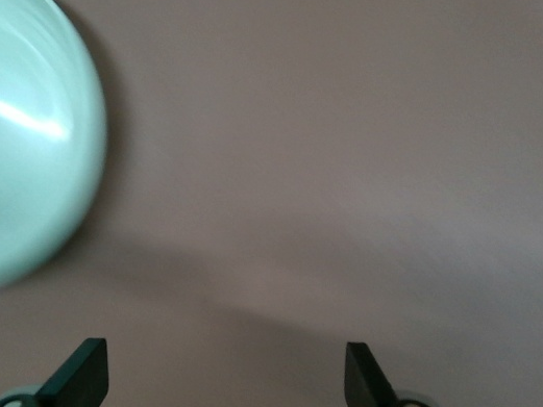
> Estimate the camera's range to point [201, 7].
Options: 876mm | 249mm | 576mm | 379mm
249mm
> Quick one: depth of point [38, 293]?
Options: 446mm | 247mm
247mm
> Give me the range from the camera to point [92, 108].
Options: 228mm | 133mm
228mm
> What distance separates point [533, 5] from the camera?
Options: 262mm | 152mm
262mm
